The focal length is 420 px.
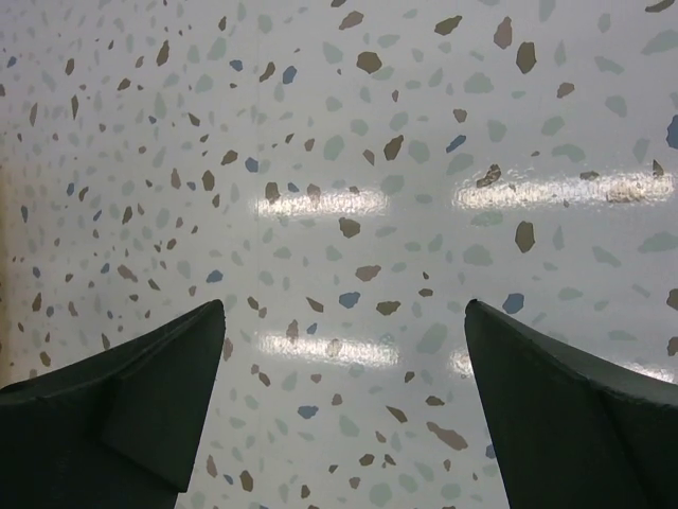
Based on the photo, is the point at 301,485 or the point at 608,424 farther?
the point at 301,485

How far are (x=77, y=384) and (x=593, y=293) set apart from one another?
0.279m

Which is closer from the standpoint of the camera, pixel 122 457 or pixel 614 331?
pixel 122 457

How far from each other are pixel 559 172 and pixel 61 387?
0.283m

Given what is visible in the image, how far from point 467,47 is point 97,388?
30.4cm

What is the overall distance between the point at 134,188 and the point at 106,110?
0.305 feet

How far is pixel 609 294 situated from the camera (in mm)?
259

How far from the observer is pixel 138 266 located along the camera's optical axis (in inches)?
16.55

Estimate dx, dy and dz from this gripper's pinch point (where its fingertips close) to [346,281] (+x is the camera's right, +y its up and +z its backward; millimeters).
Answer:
(1, 2, -180)

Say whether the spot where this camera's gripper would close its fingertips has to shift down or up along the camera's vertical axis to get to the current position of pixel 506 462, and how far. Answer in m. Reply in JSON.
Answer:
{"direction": "down", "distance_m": 0.037}

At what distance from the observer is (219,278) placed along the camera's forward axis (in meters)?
0.379

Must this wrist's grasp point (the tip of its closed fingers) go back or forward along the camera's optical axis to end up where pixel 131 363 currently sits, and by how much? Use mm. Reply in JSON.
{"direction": "back", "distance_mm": 61}

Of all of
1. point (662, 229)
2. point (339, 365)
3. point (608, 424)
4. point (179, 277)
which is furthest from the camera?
point (179, 277)

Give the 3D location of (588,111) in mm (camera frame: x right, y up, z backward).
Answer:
(153, 94, -261)

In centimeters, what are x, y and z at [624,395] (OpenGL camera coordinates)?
(4.7, -2.3, -7.1)

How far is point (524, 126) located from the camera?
27.6cm

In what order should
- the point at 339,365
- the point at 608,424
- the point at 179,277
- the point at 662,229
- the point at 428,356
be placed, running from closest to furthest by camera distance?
the point at 608,424 < the point at 662,229 < the point at 428,356 < the point at 339,365 < the point at 179,277

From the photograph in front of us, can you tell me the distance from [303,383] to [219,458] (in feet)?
0.399

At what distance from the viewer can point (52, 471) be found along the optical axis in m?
0.064

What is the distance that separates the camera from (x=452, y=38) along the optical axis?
0.962 feet

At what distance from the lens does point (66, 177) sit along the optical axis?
46.2 cm

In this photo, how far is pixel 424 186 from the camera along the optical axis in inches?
11.95

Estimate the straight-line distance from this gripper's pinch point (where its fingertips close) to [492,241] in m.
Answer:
0.173

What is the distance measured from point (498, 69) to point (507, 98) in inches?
0.83

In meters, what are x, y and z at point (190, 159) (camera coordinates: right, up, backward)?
(-0.148, 0.095, -0.389)

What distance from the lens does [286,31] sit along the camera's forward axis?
1.134ft

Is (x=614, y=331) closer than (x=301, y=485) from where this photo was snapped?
Yes
